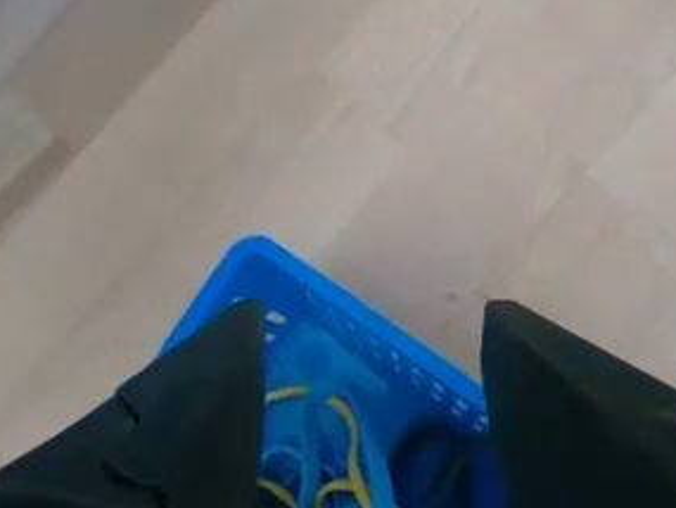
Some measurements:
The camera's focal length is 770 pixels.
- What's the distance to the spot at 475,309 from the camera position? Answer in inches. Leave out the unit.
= 10
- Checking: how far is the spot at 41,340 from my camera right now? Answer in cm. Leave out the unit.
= 27
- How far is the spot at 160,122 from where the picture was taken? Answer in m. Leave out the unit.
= 0.28
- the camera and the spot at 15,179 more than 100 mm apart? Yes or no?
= Yes.
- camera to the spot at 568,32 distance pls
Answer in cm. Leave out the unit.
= 25
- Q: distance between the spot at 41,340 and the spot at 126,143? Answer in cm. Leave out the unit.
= 8
